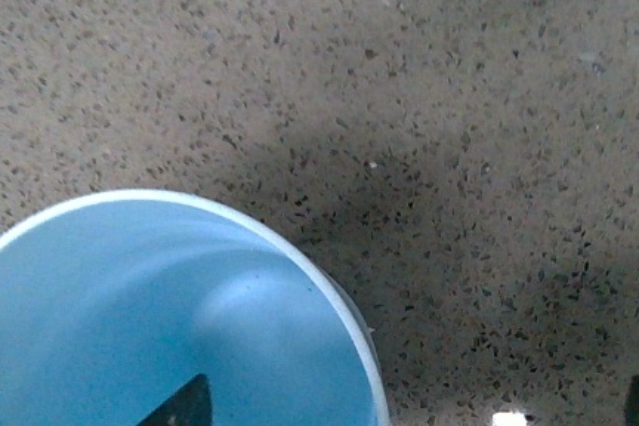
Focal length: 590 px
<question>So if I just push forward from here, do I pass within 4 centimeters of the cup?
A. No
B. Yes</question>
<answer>A.</answer>
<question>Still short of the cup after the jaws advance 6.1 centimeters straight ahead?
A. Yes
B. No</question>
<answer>B.</answer>
